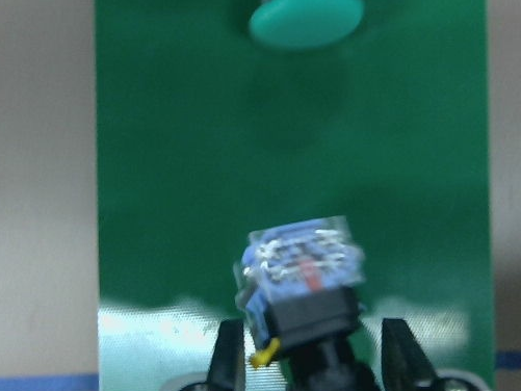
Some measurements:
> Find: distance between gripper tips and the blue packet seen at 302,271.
29 mm
